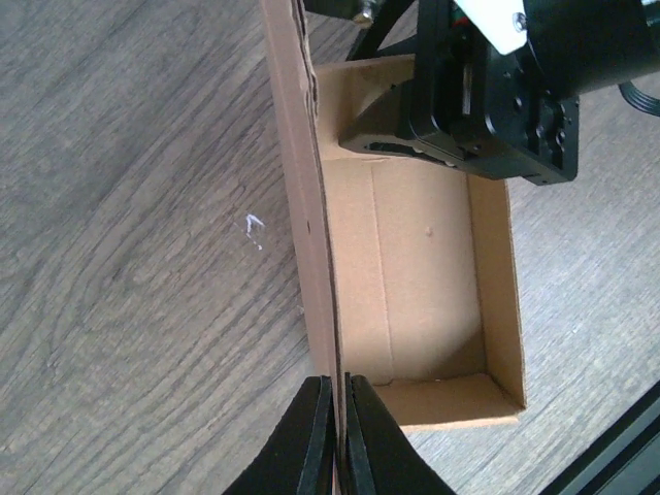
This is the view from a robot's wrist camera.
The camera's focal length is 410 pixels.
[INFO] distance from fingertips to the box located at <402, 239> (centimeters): 16.2
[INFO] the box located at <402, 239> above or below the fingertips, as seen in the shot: above
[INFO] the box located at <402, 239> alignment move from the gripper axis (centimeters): right: 4.1; down: 2.6
